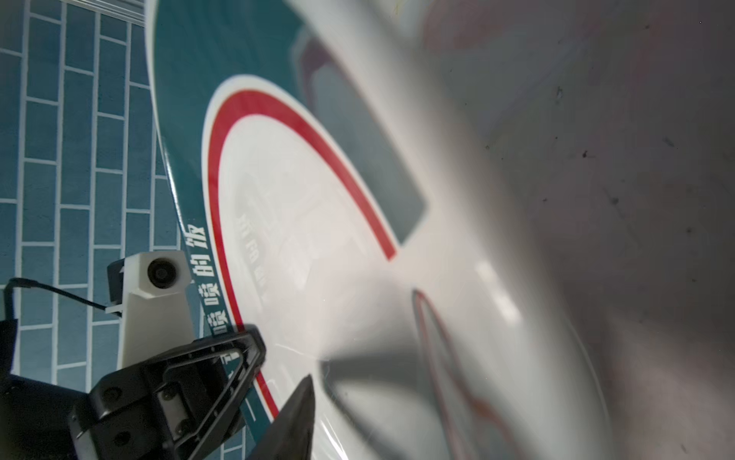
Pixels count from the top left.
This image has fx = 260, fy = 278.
> So which is further, pixel x=624, y=390 or pixel x=223, y=441?
pixel x=223, y=441
> Would you say pixel x=116, y=219 or pixel x=673, y=348 is farther from the camera?
pixel x=116, y=219
> In terms of distance from the camera, by what margin does pixel x=92, y=354 exceed pixel x=513, y=196?
29.2 centimeters
> From this vantage point, how far off is pixel x=221, y=109?
8.2 centimeters
> Not the pixel distance, the real one: how far is pixel x=673, y=348 from pixel x=624, y=390?
2.7 centimeters
